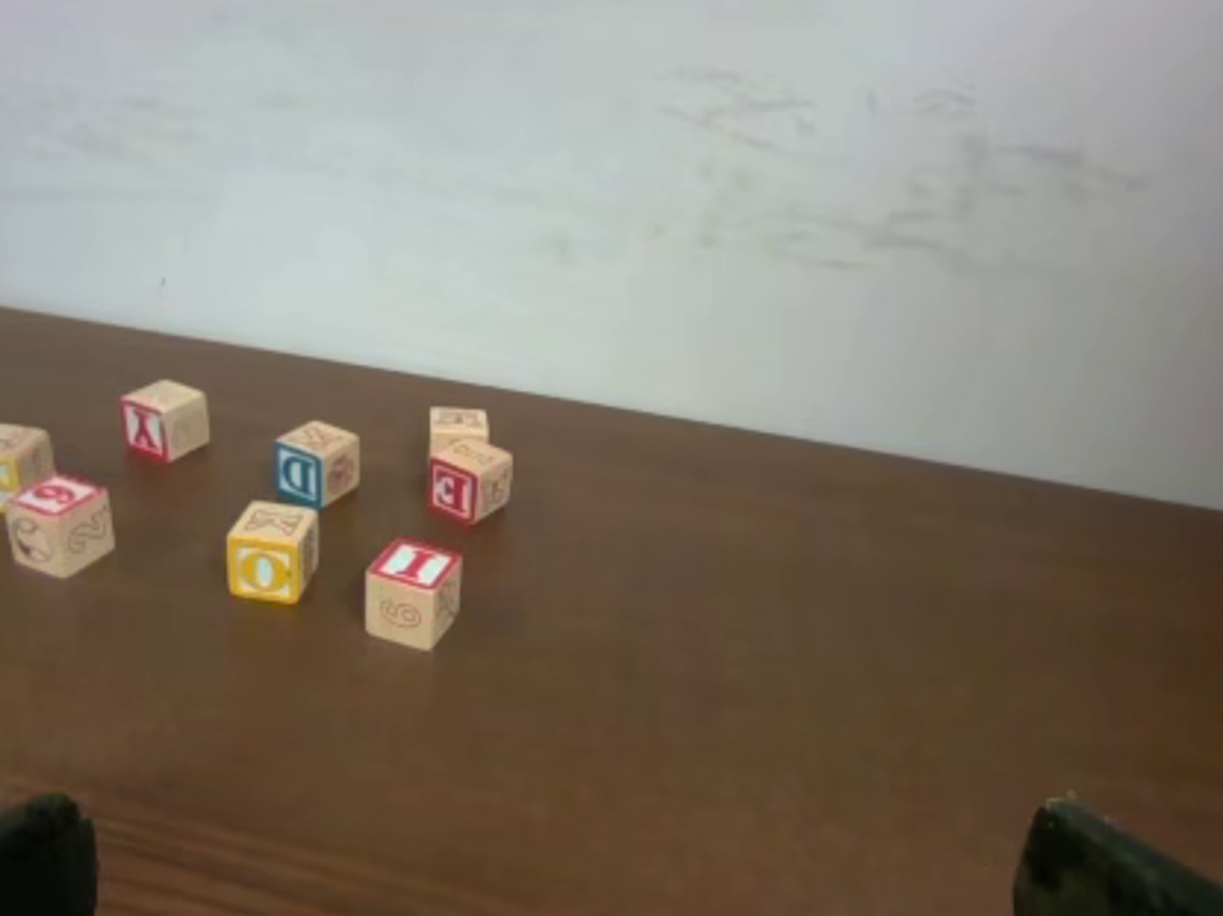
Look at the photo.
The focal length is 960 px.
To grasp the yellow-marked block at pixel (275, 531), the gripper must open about 1.5 in.
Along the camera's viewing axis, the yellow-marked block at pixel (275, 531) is 15.6 in out.
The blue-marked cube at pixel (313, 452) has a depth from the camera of 18.3 in.
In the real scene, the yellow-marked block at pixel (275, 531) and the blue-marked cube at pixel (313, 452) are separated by 3.0 in, point to point.
